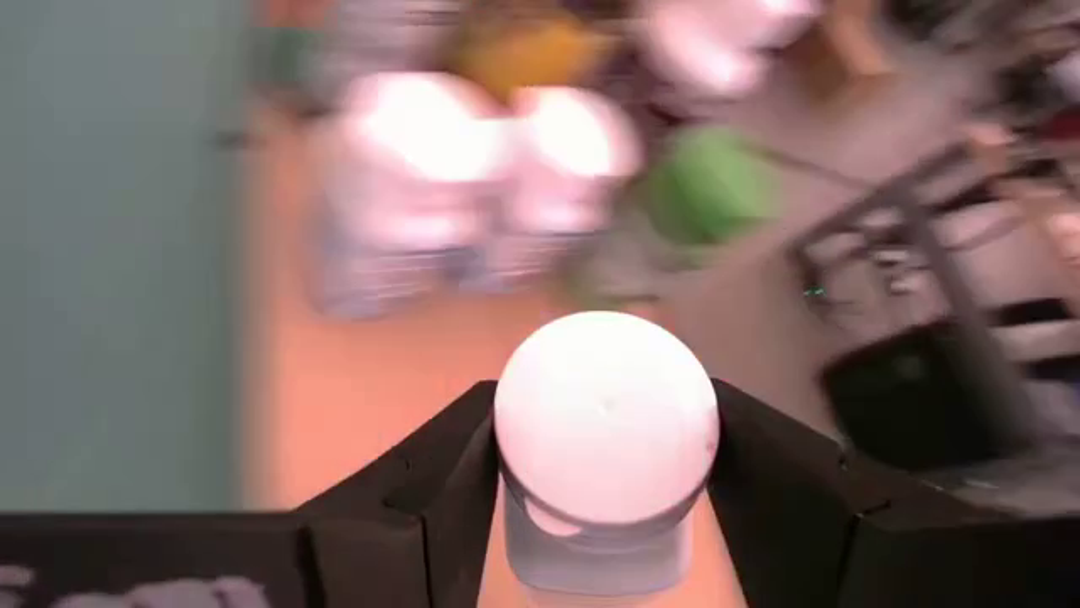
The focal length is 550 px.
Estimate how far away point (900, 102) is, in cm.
384.8
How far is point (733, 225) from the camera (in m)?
0.204
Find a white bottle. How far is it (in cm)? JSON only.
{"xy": [576, 137], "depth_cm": 19.0}
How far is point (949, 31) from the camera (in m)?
3.954
